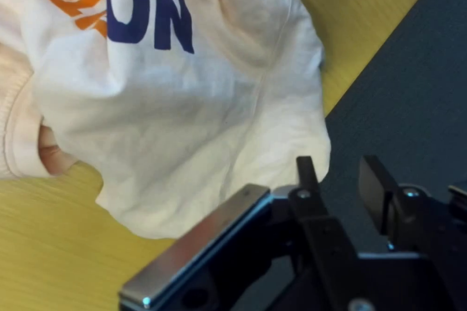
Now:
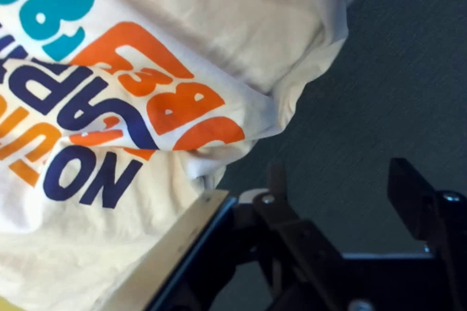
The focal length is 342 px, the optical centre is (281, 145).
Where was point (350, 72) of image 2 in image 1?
hidden
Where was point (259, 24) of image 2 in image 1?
out of view
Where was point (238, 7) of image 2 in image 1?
out of view
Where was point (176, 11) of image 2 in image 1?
out of view
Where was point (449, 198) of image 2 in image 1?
on the gripper
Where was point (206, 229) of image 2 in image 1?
on the gripper
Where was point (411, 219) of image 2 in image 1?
on the gripper
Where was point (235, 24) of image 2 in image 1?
out of view
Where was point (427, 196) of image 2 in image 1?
on the gripper
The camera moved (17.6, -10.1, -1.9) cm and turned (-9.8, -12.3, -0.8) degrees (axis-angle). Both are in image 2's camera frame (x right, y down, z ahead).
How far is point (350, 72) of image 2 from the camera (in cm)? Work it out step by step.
Same point in image 1: hidden, so can't triangulate
Depth by eye: about 98.9 cm
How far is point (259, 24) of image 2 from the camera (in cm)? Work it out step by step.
Same point in image 1: out of view, so can't triangulate
Depth by eye: about 23.8 cm
